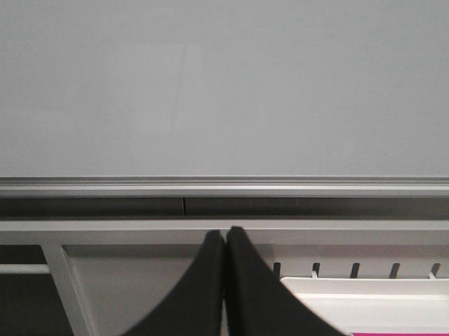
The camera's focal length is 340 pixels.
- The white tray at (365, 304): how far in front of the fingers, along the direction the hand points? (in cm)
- About 17.6 cm, forward only.
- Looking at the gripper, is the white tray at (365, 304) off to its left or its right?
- Right, that's it.
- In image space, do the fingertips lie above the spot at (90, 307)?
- Yes.
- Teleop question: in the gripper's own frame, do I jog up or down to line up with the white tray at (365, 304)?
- Go down.
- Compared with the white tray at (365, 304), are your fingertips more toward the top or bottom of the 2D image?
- The fingertips are closer to the top edge than the white tray at (365, 304).
